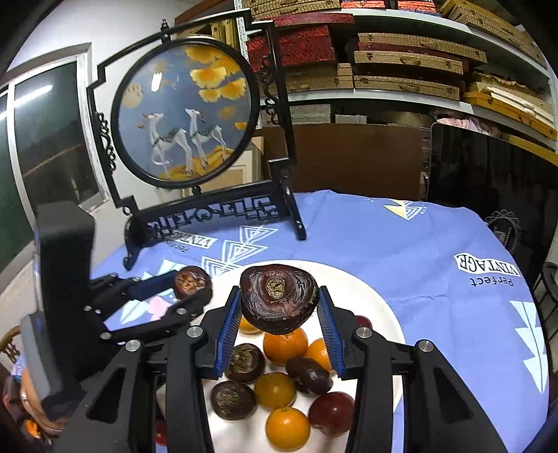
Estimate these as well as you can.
[request] The spot at pixel (267,188) to the spot at pixel (226,191), how far in centimeters? Roughly is fine. Don't use digits.
[reply] eight centimetres
[request] Would you say the spot at pixel (343,320) sits under 6 centimetres away from the camera? Return a boolean.
[reply] false
[request] the spot at pixel (202,169) vs the spot at pixel (142,349), which is further away
[reply] the spot at pixel (202,169)
[request] For this image, determine the depth of the spot at pixel (409,268). Measure in centimeters. Roughly is fine. Don't use digits.
[reply] twenty-seven centimetres
[request] distance from camera to the spot at pixel (226,191) in centimeters? Roughly is fine. Don't use digits.
[reply] forty-one centimetres
[request] So how far is the spot at pixel (202,169) from the spot at pixel (343,320) in centimeters? Roughly is fine. Don't use digits.
[reply] thirty-seven centimetres
[request] 20 centimetres: is the spot at pixel (321,258) farther than that from the camera? Return a boolean.
[reply] true
[request] How far off is the spot at pixel (267,188) from whoever took this picture in centimeters? Roughly is fine. Don't use digits.
[reply] forty-one centimetres
